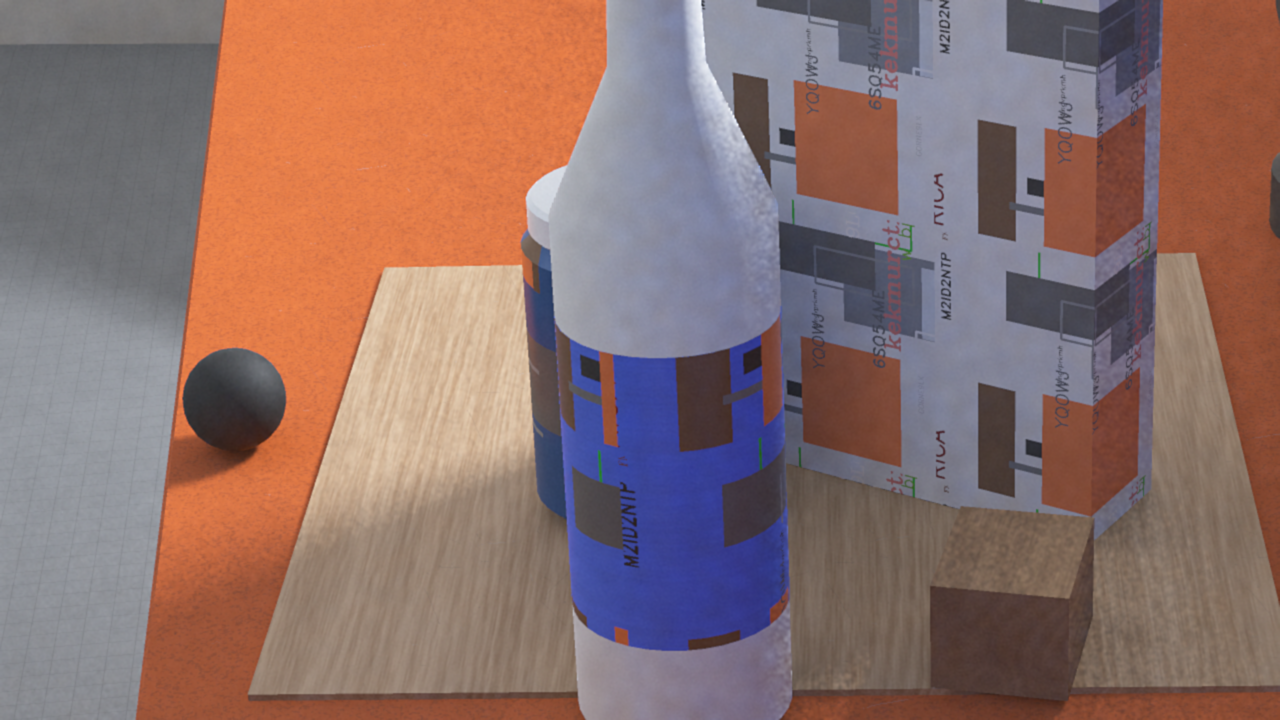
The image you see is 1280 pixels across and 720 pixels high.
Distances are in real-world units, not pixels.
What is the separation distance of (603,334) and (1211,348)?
420 mm

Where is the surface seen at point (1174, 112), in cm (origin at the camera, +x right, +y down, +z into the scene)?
(27.1, -12.6, 165.2)

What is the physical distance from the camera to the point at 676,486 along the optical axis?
1.077 meters

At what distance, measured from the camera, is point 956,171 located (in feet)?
3.969

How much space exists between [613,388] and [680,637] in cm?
9.4

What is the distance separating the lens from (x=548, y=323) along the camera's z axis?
48.56 inches

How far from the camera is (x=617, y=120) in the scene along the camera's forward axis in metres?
1.045

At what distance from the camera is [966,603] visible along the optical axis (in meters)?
1.133

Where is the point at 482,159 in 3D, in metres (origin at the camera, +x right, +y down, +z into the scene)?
(-0.079, -0.101, 1.636)

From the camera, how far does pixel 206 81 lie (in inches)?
150.22

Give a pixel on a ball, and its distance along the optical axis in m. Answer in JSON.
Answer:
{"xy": [234, 399], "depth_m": 1.326}

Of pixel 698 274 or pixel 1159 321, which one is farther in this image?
pixel 1159 321

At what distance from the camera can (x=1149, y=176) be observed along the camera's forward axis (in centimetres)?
121.4

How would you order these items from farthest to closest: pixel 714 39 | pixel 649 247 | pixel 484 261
1. pixel 484 261
2. pixel 714 39
3. pixel 649 247

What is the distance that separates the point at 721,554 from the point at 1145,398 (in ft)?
0.784

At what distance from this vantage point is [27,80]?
12.621 ft

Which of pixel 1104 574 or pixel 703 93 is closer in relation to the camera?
pixel 703 93

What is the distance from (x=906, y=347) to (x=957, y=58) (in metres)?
0.124
